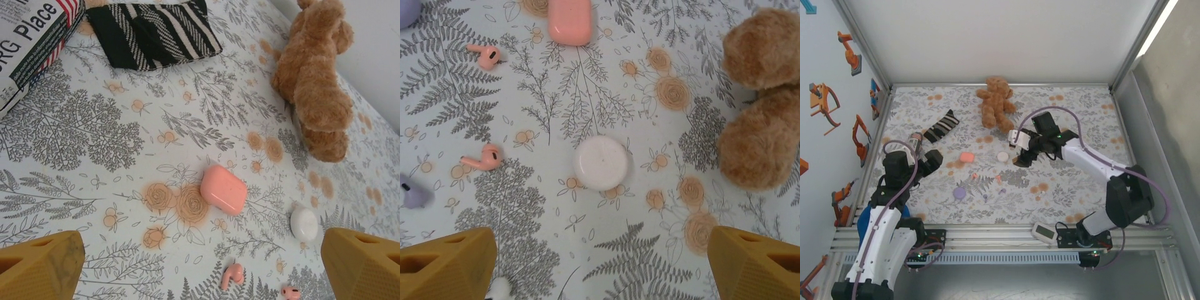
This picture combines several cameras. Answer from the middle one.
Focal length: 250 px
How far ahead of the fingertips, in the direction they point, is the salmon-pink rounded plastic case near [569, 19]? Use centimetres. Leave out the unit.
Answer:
20
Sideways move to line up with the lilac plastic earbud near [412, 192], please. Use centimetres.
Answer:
left 14
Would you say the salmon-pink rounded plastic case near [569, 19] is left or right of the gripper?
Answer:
left
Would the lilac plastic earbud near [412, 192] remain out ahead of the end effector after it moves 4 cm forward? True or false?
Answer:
true
